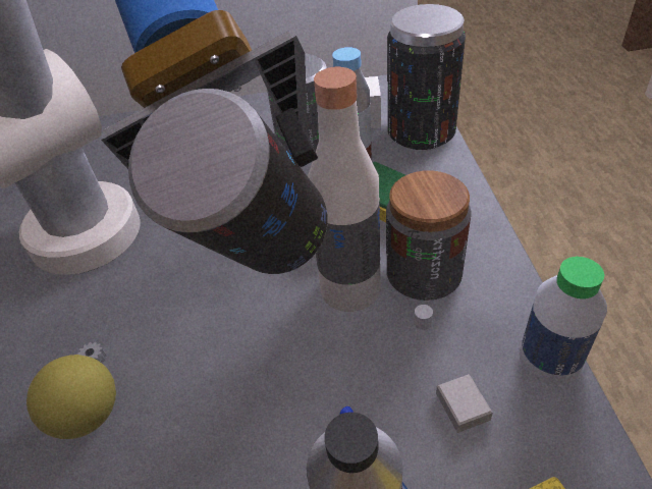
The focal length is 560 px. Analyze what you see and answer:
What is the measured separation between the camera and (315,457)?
338 millimetres

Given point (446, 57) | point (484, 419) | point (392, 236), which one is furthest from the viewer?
point (446, 57)

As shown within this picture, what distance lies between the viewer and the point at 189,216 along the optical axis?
0.771 ft

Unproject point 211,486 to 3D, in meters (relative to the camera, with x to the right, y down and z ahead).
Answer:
(-0.088, 0.187, 0.433)

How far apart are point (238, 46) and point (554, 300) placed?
0.288 metres

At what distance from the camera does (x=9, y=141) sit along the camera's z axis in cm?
49.0

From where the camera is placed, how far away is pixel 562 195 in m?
1.710

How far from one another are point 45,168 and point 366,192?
316 millimetres

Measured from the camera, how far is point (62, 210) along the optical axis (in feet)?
1.878

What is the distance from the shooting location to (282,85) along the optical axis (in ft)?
0.991

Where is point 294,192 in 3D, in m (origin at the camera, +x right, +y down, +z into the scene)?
(-0.015, -0.026, 0.276)

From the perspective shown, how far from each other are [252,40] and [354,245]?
1.757ft

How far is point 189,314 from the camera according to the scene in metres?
0.554

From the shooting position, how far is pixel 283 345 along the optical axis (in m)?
0.519

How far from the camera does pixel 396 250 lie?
508 millimetres

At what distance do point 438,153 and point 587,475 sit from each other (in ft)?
1.341

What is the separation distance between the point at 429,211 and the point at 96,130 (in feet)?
1.090

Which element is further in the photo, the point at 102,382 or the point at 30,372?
the point at 30,372

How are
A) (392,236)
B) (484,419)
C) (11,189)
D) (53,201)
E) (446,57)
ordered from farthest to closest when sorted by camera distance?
(11,189) > (446,57) > (53,201) > (392,236) > (484,419)

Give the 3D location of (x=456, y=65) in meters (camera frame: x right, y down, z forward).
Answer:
(0.149, -0.203, 0.639)

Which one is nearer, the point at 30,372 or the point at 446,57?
the point at 30,372

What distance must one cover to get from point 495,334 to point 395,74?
32.2 cm

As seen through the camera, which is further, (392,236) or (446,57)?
(446,57)
